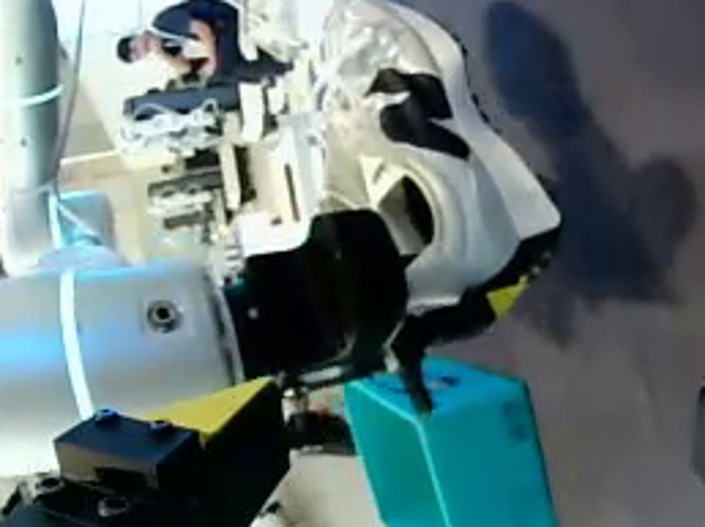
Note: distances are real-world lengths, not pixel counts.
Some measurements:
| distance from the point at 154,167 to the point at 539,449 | 246.3 in. |
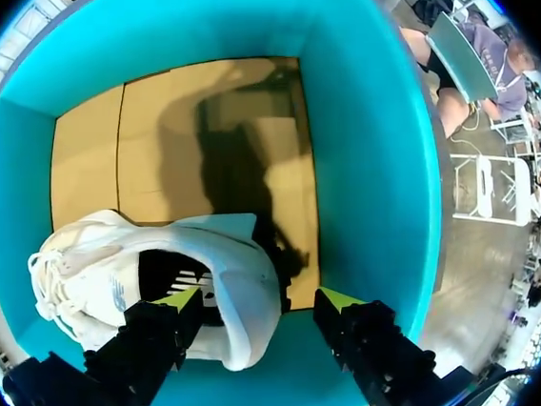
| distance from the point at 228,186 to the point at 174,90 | 4.9 in. |
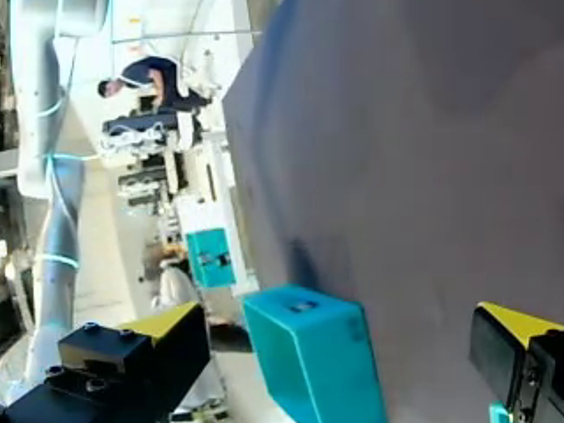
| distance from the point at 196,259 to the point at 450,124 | 63.0 in. |
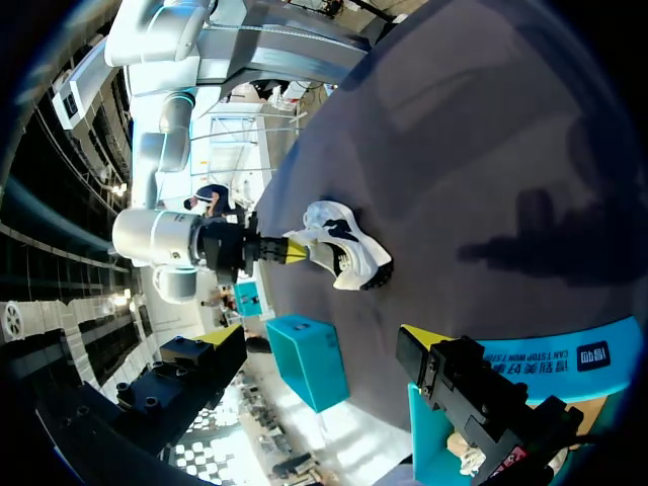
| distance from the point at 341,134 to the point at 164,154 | 19.8 in. |
